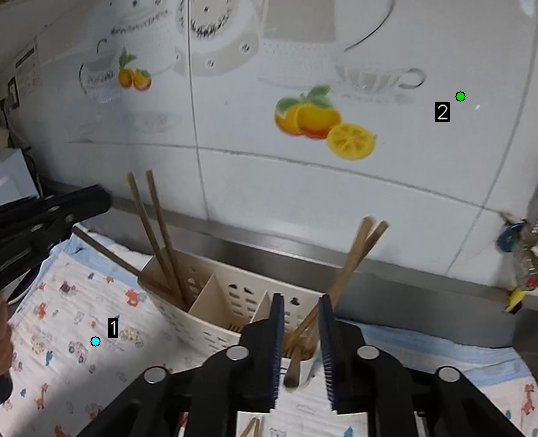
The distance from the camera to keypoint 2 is 17.0 cm.
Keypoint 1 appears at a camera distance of 33.0 cm.
